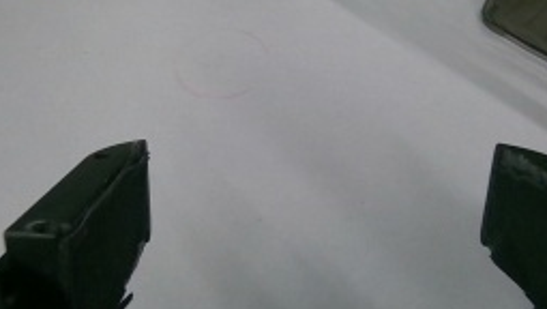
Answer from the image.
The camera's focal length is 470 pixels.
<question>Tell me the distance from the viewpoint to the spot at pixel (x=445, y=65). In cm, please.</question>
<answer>18.5 cm</answer>
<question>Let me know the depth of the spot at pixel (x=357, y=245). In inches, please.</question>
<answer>5.8 in</answer>
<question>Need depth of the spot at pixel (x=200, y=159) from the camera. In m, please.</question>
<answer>0.167 m</answer>
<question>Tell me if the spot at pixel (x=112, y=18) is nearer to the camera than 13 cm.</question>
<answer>Nope</answer>
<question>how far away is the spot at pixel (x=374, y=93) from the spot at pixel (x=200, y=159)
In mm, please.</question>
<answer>71 mm</answer>
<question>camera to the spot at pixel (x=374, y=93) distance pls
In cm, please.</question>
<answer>18.0 cm</answer>
